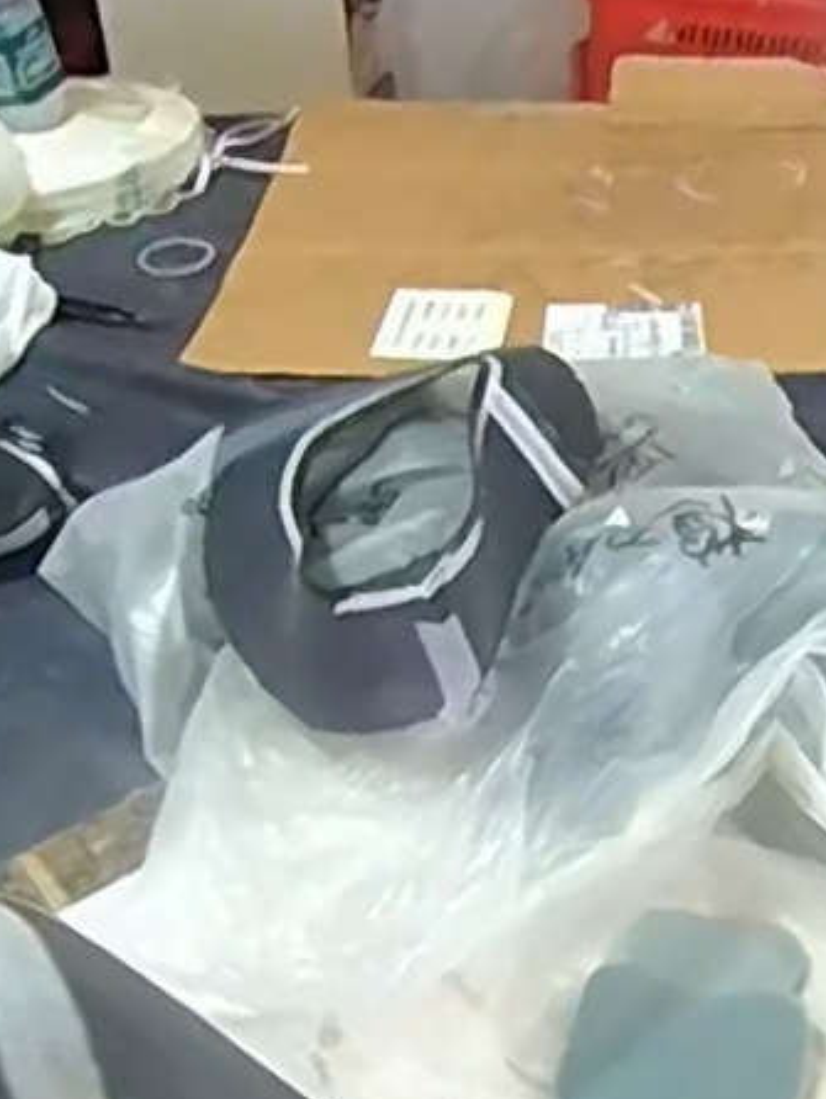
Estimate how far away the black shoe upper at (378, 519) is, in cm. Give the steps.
Edge pixels: (207, 491), (585, 491)
Actual size ≈ 15.5 cm
Size in the image = 585 − 207 = 378 px
Focal length ≈ 1470 px
Depth = focal length × actual size ÷ size in the image = 1470 × 15.5 ÷ 378 = 60.3 cm
